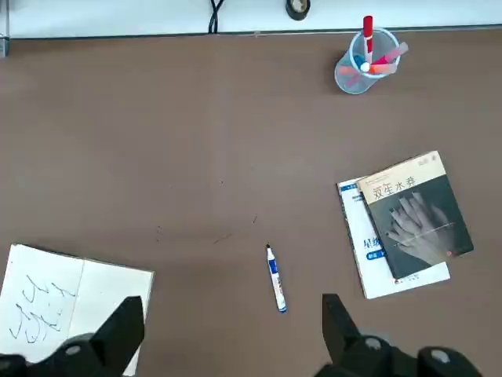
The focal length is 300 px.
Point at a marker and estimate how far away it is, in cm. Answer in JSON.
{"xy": [274, 278], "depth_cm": 59.9}
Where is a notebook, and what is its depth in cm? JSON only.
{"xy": [70, 302], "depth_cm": 59.1}
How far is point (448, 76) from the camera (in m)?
0.622
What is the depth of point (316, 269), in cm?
61.1
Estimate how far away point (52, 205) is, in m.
0.610
